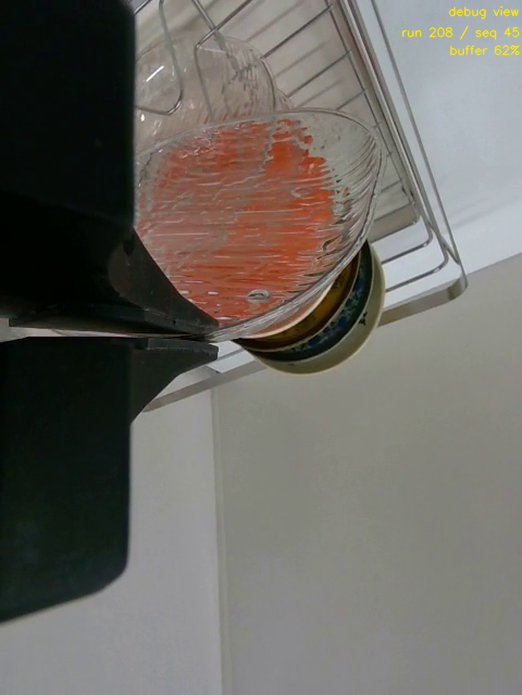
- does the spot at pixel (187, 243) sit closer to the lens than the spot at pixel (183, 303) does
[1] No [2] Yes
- [1] No
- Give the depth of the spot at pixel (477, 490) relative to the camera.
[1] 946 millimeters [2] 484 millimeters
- [2] 484 millimeters
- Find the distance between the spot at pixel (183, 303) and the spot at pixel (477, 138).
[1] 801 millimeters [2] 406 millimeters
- [2] 406 millimeters
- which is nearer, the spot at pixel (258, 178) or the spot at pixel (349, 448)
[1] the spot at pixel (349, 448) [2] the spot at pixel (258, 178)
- [2] the spot at pixel (258, 178)
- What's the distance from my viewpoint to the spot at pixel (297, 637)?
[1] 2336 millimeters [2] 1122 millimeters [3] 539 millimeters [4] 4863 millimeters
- [3] 539 millimeters
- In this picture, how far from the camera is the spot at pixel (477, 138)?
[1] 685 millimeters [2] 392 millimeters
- [2] 392 millimeters
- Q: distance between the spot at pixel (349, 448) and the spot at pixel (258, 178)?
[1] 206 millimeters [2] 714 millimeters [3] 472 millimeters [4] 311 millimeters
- [3] 472 millimeters
